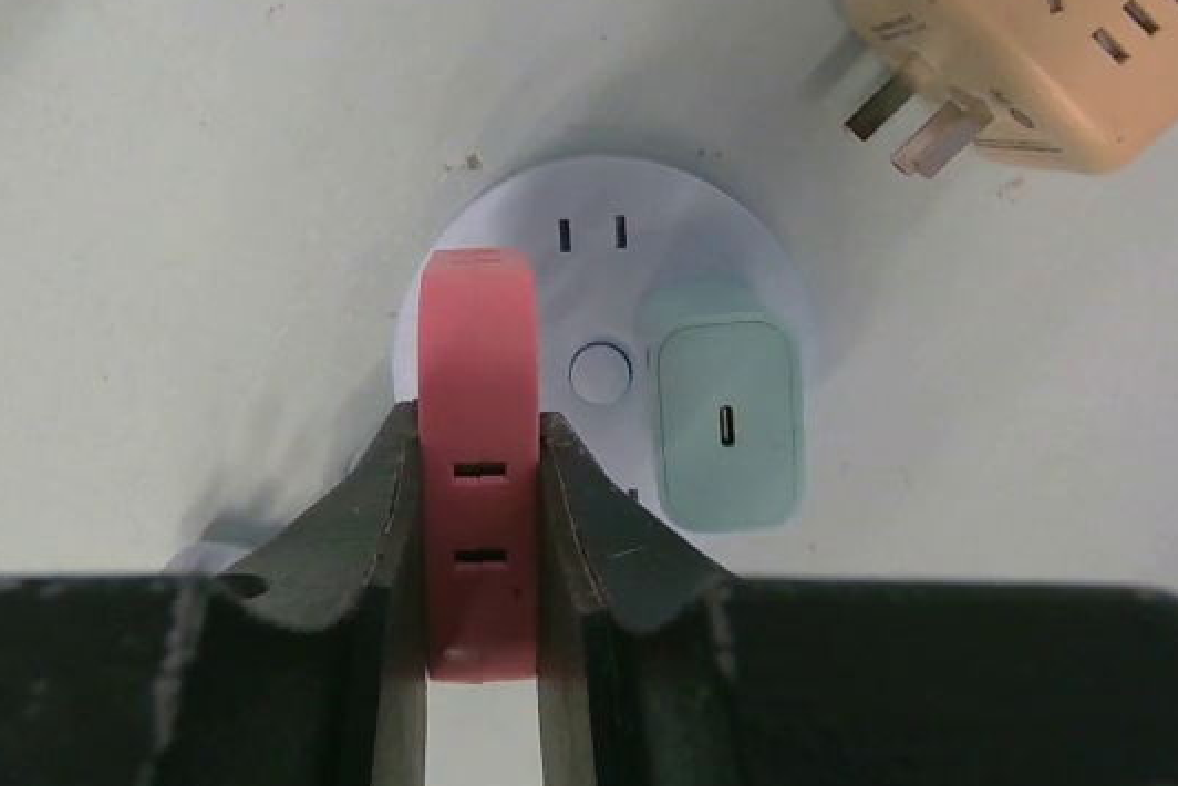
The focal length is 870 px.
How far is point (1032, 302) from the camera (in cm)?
21.6
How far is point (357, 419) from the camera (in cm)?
24.6
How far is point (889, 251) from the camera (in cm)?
21.8
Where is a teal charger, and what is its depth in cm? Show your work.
Location: (727, 366)
Edges: (653, 413), (803, 398)
Size in the image = √((803 − 653)² + (413 − 398)²) = 151 px
Actual size ≈ 2.7 cm
Distance from the camera = focal length × actual size / size in the image = 870 × 2.7 / 151 = 15.6 cm
